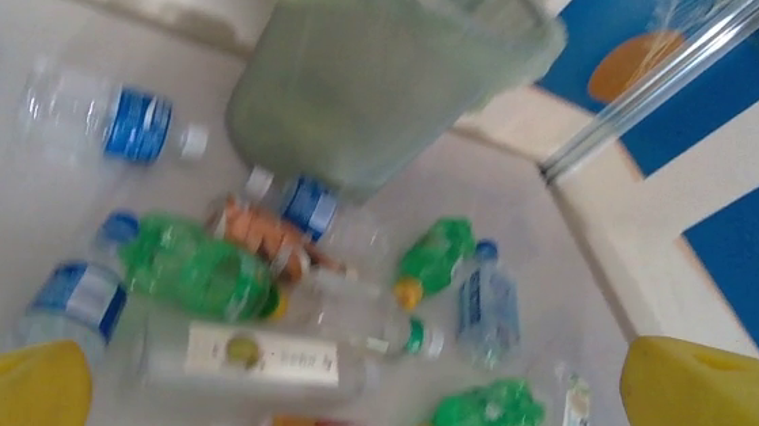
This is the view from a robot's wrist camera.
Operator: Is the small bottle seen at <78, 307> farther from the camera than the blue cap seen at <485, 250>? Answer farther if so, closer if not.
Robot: Closer
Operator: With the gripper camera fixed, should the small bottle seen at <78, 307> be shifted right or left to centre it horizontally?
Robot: Right
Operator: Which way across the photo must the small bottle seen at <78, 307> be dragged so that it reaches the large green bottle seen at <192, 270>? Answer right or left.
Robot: Right
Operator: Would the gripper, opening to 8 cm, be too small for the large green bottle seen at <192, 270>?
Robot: No
